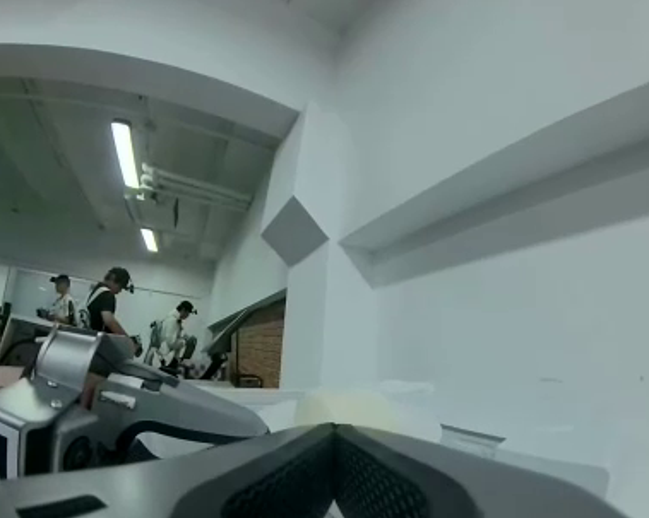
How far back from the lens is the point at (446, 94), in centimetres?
61.3 centimetres
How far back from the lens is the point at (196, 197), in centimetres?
326.9 centimetres
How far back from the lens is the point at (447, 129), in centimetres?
58.5 centimetres
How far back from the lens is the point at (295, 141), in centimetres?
112.8 centimetres
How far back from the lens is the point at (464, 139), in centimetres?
53.0 centimetres
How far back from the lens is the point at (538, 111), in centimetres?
37.7 centimetres
